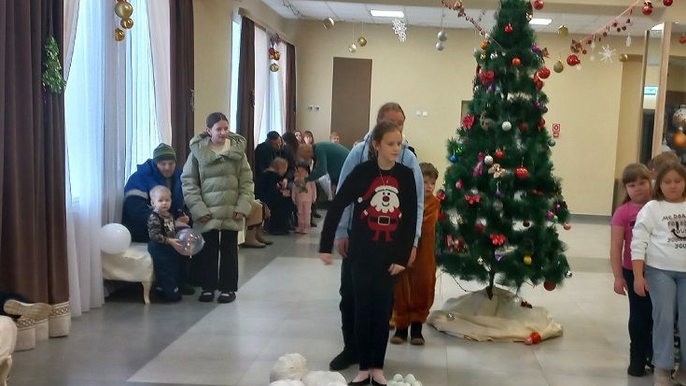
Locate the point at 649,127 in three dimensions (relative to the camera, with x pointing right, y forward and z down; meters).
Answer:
(3.64, 9.14, -0.78)

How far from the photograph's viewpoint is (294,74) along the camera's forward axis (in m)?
15.0

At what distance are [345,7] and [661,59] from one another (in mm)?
5678

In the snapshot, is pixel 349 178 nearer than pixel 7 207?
Yes

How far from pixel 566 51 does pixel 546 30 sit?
818 millimetres

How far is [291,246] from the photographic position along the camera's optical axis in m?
10.0

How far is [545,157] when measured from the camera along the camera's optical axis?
5.58 metres

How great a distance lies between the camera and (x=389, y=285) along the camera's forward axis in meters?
4.17

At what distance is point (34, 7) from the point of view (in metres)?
5.39

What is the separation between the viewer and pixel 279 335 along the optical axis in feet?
18.1

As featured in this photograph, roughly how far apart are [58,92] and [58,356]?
5.87 ft

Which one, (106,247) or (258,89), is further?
(258,89)

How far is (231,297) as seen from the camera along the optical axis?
6664mm

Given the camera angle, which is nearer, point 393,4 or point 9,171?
point 9,171

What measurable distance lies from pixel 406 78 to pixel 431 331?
32.5 ft

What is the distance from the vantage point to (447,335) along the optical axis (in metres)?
5.60

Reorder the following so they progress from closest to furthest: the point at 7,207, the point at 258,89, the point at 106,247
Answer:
the point at 7,207 → the point at 106,247 → the point at 258,89

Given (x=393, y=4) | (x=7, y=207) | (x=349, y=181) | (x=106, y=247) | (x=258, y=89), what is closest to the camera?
(x=349, y=181)

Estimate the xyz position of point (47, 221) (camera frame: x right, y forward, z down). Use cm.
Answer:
(-195, 553, 19)

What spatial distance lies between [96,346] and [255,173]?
593 cm

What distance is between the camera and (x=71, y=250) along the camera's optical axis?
5.87 m

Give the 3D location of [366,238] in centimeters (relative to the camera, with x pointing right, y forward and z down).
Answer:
(13, 415, 24)

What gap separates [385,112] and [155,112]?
3.85 meters
